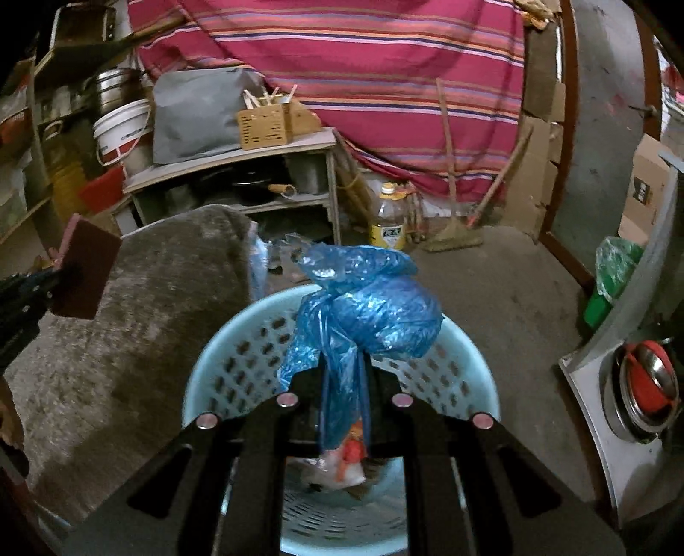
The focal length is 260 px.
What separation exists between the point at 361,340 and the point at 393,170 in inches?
47.44

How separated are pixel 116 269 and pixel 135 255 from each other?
0.05 m

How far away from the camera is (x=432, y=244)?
3.892ft

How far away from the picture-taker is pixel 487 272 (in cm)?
106.1

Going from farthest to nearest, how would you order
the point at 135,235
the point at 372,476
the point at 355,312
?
the point at 135,235, the point at 372,476, the point at 355,312

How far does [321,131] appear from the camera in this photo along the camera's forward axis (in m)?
0.84

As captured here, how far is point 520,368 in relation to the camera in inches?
27.42

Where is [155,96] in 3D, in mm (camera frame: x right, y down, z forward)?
(-683, -670, 590)

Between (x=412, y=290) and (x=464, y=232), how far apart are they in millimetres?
1256

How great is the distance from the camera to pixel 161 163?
819 mm

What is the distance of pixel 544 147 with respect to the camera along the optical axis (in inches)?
38.37

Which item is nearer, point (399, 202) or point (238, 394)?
point (238, 394)

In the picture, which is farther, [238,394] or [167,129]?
[167,129]

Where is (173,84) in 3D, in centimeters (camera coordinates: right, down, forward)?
(-60.1, -69.6, 58.4)

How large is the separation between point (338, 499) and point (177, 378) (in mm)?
255

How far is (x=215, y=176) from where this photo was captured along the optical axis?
84.9 centimetres

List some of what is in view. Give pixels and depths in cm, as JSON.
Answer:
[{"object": "basket", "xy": [242, 351], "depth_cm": 24.5}, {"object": "blue plastic bag", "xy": [376, 312], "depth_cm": 10.3}]

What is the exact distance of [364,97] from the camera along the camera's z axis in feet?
2.99
